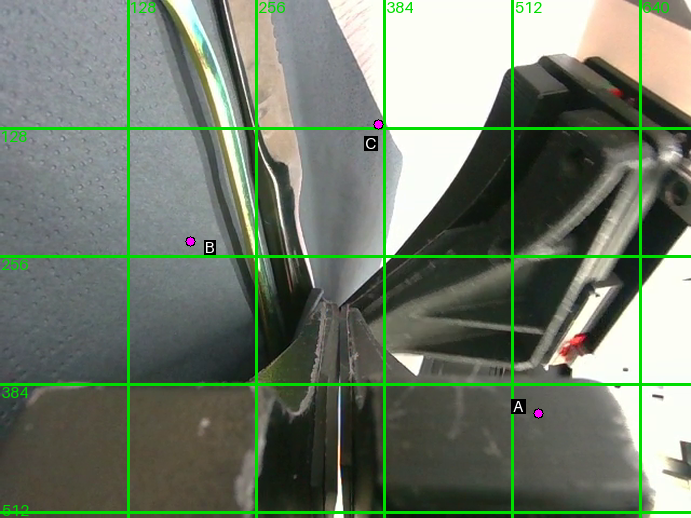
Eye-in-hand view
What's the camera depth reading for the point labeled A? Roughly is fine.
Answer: 32 millimeters
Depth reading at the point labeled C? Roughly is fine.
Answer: 198 millimeters
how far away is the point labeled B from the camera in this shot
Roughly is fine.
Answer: 97 millimeters
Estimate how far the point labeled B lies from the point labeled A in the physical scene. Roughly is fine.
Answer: 84 millimeters
